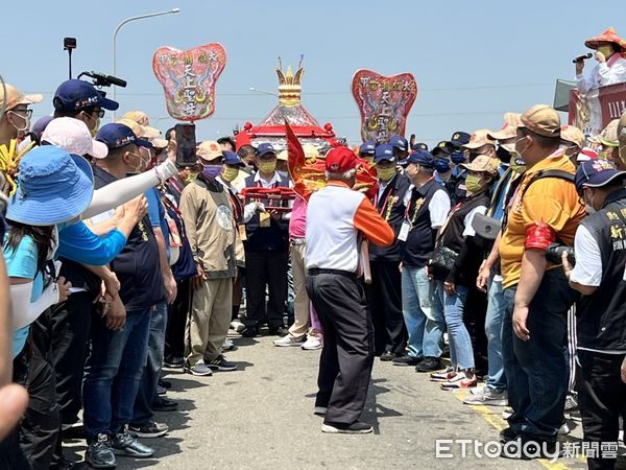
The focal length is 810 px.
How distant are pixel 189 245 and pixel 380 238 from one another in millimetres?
2380

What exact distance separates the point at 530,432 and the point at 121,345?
2850mm

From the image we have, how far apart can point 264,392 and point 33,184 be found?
4168 mm

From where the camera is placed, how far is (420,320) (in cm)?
863

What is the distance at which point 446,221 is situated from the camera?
8164 millimetres

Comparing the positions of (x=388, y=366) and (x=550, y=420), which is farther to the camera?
(x=388, y=366)

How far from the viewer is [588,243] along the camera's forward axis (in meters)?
4.50

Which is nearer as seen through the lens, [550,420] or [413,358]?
[550,420]

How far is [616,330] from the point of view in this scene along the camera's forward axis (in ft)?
14.7

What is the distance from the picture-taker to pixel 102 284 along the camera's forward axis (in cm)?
493

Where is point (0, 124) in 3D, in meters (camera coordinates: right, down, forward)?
(-2.00, -0.70, 5.17)

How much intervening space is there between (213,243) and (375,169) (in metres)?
2.22

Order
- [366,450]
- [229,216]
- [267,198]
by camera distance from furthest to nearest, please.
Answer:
[267,198]
[229,216]
[366,450]

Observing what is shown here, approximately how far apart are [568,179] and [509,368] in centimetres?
150

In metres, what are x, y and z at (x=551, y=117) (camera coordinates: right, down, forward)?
(1.61, -0.79, 5.47)

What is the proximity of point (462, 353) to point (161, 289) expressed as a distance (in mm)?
3292

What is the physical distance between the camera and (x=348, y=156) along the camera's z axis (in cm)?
659

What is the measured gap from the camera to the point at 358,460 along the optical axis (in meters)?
5.55

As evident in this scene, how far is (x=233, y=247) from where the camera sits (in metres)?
8.74

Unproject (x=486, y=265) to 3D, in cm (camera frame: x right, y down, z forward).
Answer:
(145, 26, 677)

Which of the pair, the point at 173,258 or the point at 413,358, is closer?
the point at 173,258

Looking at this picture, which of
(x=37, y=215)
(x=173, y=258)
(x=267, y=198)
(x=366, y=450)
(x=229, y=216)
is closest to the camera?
(x=37, y=215)

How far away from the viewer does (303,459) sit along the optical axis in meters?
5.57
